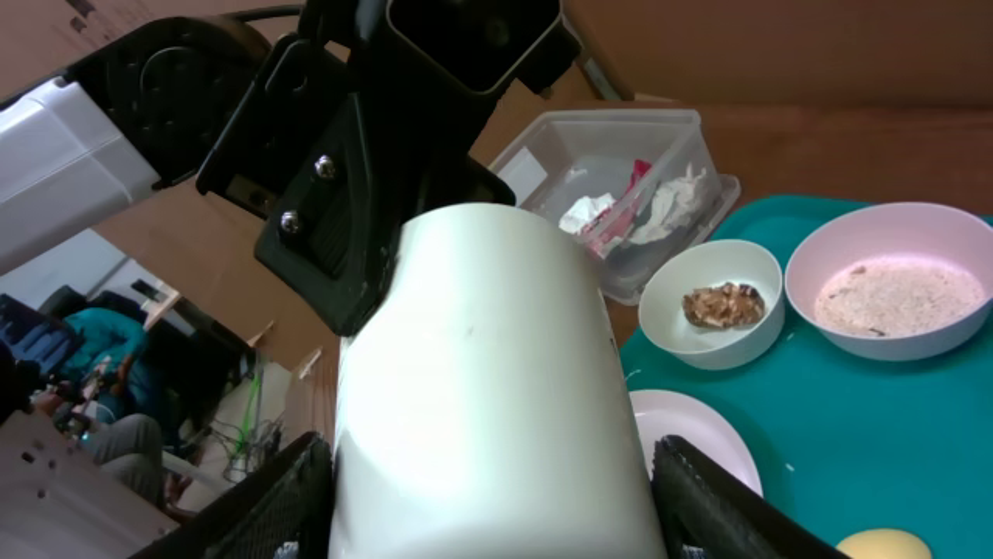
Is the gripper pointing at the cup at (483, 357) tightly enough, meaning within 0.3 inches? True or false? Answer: false
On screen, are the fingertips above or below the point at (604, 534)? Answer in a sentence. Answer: The fingertips appear above the point at (604, 534) in the frame.
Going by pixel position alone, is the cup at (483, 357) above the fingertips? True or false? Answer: True.
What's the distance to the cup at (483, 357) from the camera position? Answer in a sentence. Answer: The depth is 3.6 inches.
